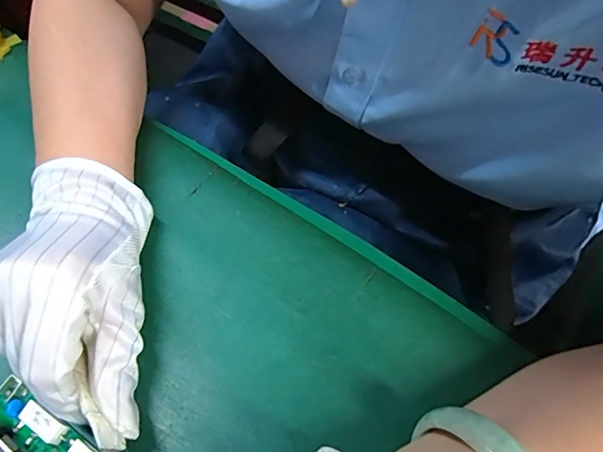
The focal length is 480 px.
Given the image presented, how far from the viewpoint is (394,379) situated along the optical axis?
267mm

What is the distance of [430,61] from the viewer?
0.877ft

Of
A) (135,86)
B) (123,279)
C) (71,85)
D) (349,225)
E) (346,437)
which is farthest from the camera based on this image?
(349,225)

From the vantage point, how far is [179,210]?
11.85 inches

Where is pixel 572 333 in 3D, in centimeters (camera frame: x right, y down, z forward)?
(21.1, 8.7, 43.7)

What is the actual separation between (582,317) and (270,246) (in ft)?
0.942

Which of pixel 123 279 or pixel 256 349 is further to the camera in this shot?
pixel 256 349

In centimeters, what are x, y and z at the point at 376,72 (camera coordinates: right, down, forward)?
(4.1, -9.0, 29.4)

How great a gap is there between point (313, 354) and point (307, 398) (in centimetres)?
2.4

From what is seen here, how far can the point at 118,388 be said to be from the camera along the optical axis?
0.209 m

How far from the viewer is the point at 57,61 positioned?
28.5cm

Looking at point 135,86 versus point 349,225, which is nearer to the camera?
point 135,86

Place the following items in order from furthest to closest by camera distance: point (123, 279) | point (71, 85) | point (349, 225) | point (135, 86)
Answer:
point (349, 225) > point (135, 86) > point (71, 85) > point (123, 279)

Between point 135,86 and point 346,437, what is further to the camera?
point 135,86

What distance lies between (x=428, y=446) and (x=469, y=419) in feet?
0.073

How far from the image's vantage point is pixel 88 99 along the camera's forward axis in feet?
0.906

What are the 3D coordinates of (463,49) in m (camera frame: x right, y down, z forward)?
(0.075, -0.086, 0.251)

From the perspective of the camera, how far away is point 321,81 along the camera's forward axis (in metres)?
0.321

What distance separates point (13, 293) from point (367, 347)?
184mm

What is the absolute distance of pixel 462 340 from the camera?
282 mm

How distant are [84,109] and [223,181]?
10.0 cm

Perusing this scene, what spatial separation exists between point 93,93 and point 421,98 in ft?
0.636

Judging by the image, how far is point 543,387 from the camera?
0.235 m
